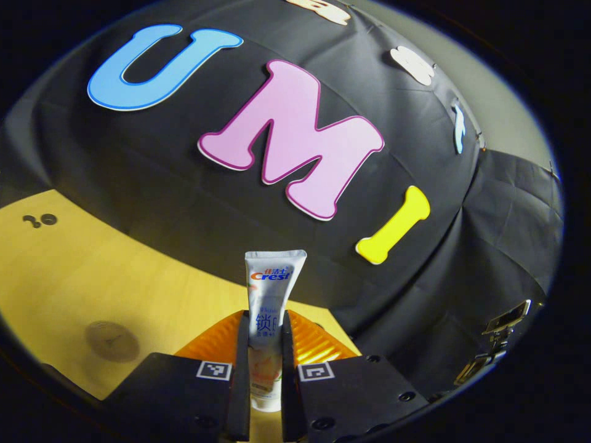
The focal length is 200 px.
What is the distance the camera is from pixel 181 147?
1.062 ft

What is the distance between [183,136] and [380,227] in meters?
0.585

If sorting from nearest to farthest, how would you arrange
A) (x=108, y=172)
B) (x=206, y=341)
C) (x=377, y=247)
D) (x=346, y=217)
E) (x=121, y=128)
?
(x=206, y=341) → (x=121, y=128) → (x=108, y=172) → (x=346, y=217) → (x=377, y=247)

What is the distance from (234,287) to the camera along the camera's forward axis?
52.6 centimetres

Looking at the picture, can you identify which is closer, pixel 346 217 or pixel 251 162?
pixel 251 162

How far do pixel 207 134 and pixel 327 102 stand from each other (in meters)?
0.275

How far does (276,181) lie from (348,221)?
231 mm

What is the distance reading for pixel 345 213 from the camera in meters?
0.505

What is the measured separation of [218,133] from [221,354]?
396mm

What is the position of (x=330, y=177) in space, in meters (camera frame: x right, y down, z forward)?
(0.085, -0.117, 0.450)

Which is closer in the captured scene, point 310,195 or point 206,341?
point 206,341

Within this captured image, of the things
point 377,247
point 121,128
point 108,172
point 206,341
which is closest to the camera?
point 206,341

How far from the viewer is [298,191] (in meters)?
0.442

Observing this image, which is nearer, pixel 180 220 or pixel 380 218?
pixel 180 220

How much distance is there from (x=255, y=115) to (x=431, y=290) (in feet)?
3.317

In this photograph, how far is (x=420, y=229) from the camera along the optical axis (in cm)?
64.4

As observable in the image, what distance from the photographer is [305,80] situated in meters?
0.327

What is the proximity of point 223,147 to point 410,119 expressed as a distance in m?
0.551

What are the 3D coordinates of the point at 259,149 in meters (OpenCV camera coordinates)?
(-0.070, -0.169, 0.375)

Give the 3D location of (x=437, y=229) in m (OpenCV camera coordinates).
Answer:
(0.622, 0.031, 0.696)

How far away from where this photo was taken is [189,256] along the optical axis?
46.0 cm

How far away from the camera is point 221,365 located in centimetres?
5.7

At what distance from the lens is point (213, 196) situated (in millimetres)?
398
